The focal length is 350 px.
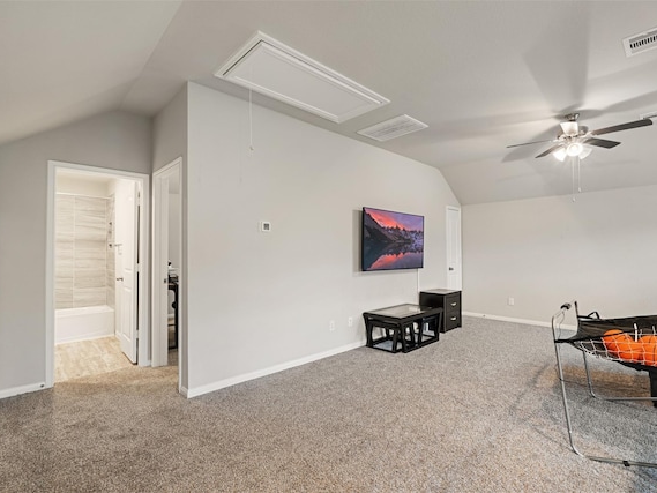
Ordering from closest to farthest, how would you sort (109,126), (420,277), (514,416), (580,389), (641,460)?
(641,460) < (514,416) < (580,389) < (109,126) < (420,277)

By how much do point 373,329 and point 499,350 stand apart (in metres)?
1.58

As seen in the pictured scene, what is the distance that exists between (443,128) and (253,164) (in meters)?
2.25

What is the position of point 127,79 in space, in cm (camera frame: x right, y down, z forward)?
(-161, -135, 288)

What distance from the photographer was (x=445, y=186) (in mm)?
6277

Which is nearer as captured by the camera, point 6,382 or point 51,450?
point 51,450

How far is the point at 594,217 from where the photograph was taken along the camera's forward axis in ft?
17.6

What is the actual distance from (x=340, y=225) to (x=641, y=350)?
297 cm

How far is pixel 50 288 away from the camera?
3310 mm

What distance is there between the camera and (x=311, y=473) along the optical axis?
1.97 meters

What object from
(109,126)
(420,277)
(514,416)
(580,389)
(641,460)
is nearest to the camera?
(641,460)

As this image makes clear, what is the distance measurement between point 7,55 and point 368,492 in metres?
2.91

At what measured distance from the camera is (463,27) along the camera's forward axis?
2.20m

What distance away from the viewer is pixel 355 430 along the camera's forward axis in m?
2.43

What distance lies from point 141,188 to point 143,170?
0.21m

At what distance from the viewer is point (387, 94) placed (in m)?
3.18

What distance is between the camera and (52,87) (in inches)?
95.2

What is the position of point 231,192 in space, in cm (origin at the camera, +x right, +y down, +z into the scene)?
(-90, -51, 332)

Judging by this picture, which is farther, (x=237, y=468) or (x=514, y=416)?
(x=514, y=416)

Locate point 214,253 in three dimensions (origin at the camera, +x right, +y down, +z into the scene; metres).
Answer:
(-1.02, 0.06, 3.19)

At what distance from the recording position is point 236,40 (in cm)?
243

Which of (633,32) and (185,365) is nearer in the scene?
(633,32)

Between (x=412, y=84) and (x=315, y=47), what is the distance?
98 cm
